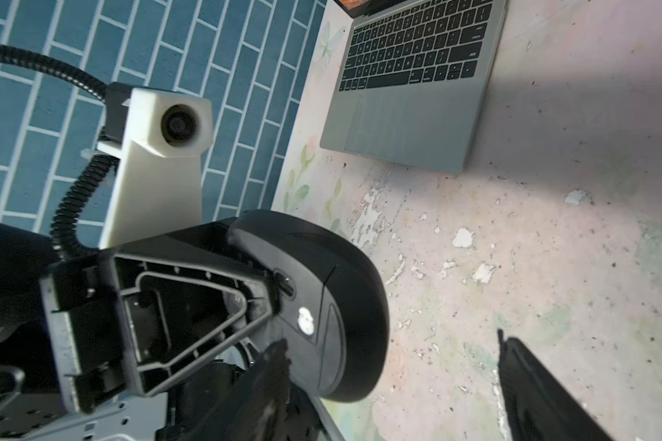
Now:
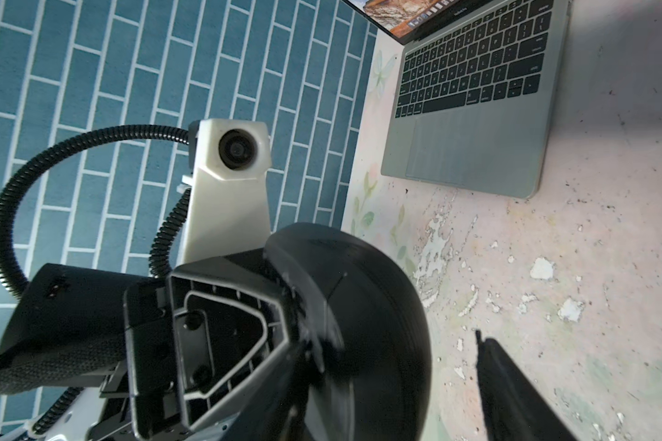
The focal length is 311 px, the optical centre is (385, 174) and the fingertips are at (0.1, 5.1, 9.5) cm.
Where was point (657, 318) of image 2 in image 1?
[550, 277]
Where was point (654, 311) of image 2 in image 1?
[548, 271]
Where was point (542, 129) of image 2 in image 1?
[474, 112]
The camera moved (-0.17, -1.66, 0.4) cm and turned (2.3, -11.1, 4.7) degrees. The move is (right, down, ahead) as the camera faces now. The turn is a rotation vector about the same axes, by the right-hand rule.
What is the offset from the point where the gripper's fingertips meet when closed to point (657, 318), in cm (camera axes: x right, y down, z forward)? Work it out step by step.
In image 1: (550, 277)
Lens distortion: small
Without the rotation = (550, 277) rotated by (-2.3, 11.1, -4.7) degrees = (651, 288)
Shift in y = 288 - 318 = -30 px
Pixels from centre = 288 - 174 = 114 px
Depth = (focal length × move down - pixels from centre × move ahead) / shift = (311 × (-1.66) - 114 × 0.4) / (-30) = (-516.26 - 45.6) / (-30) = -561.86 / (-30) = 18.7 cm
Right of the camera ≈ 16.4 cm
Down from the camera ≈ 8.1 cm
From the fingertips = (right, down, depth) - fingertips = (16.4, 8.1, 18.7) - (0.1, 5.1, 9.5) = (16.3, 3.0, 9.2) cm
Is that point where the fingertips would close? no
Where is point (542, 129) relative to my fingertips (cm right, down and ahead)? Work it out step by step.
In image 1: (474, 112)
Lens distortion: small, but non-square pixels can throw off triangulation
Estimated depth ≈ 27.8 cm
Right of the camera ≈ 14.0 cm
Down from the camera ≈ -3.8 cm
From the fingertips = (right, down, depth) - fingertips = (14.0, -3.8, 27.8) - (0.1, 5.1, 9.5) = (13.9, -8.9, 18.3) cm
Is that point where the fingertips would close? no
